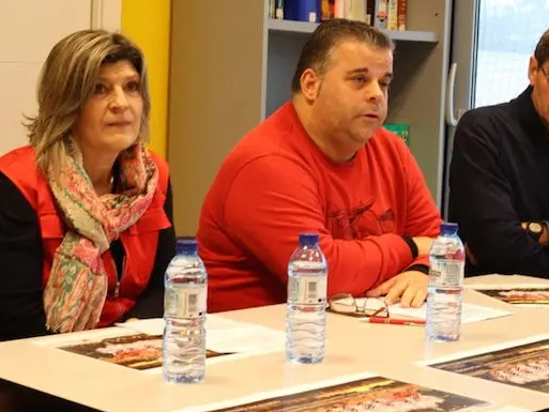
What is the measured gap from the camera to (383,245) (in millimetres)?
2615

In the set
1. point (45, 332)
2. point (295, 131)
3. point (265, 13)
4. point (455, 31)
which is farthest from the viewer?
point (455, 31)

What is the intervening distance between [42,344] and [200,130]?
6.61 feet

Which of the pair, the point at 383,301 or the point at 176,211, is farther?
the point at 176,211

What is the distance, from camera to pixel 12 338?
7.61 feet

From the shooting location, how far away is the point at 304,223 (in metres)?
2.56

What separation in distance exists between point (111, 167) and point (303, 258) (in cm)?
69

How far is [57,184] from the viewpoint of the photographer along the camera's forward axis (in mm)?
2381

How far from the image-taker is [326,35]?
9.13 ft

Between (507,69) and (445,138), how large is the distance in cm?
40

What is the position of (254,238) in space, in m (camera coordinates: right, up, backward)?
(-0.05, -0.07, -2.59)

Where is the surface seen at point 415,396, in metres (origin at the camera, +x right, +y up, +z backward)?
(0.21, -0.28, -1.71)

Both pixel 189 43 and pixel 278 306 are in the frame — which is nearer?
pixel 278 306

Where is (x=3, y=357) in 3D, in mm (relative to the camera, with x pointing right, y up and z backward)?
(-441, -247, -1887)

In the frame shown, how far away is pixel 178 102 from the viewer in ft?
13.2

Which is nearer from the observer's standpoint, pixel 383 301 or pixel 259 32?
pixel 383 301

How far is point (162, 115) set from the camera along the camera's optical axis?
159 inches

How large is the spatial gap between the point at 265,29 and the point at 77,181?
150cm

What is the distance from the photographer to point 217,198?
2.70 metres

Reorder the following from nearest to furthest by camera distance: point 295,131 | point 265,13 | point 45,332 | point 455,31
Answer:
point 45,332, point 295,131, point 265,13, point 455,31

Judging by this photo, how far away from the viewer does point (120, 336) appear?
2098mm

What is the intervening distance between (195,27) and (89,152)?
1.53 metres

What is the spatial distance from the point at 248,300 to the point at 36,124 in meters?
0.63
